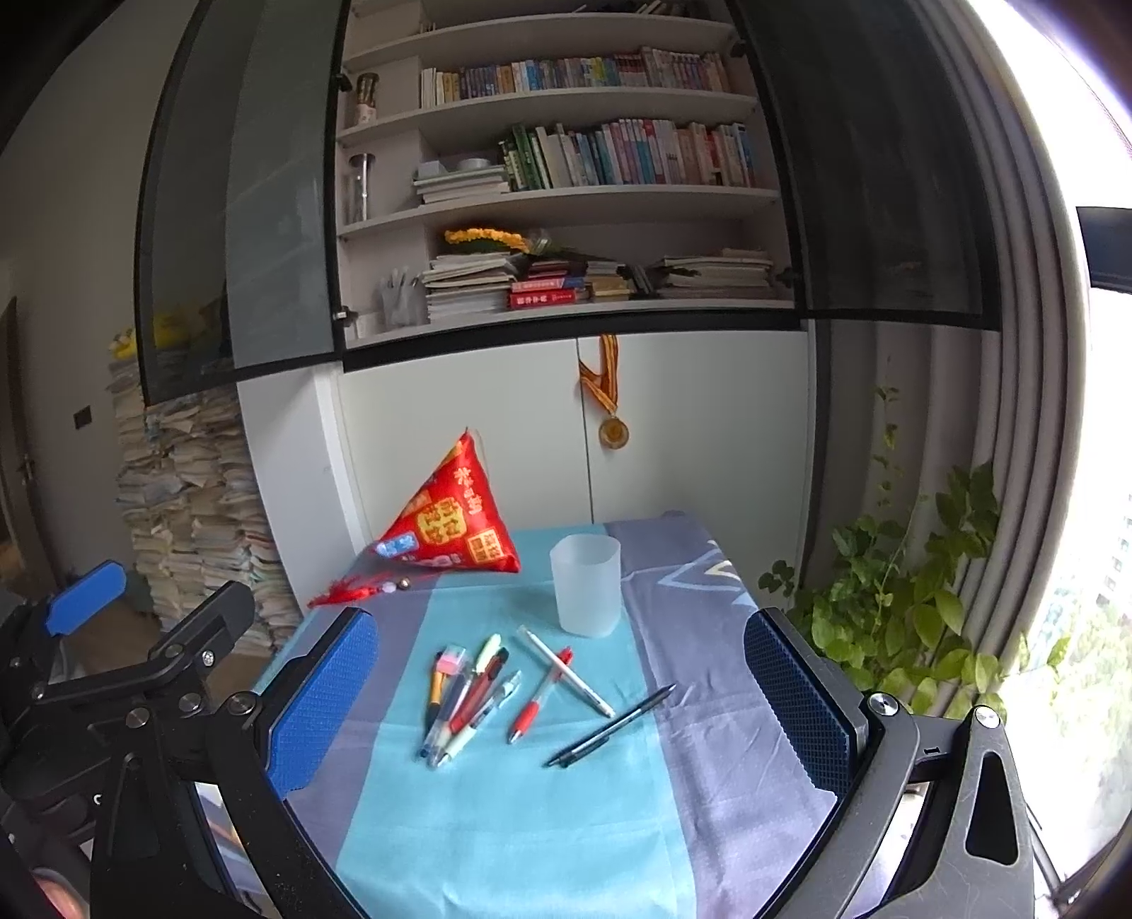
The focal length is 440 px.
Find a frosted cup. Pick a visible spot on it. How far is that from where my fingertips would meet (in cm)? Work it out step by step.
Where the fingertips would meet: pixel (565, 602), depth: about 12.9 cm
Frosted cup: pixel (595, 598), depth: about 44.2 cm
Ahead = object depth - fingertip depth = 44.2 - 12.9 = 31.3 cm
Right of the fingertips: about 3.4 cm
Down from the fingertips: about 8.4 cm
Straight-line distance = sqrt(ahead^2 + right^2 + down^2) = sqrt(31.3^2 + 3.4^2 + 8.4^2) = 32.6 cm
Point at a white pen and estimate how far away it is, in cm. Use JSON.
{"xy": [572, 678], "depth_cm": 38.9}
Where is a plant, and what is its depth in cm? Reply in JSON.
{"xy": [890, 617], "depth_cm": 52.3}
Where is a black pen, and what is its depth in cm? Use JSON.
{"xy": [587, 744], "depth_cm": 31.0}
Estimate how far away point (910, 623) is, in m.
0.509
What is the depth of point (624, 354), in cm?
84.2
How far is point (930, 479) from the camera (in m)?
0.539
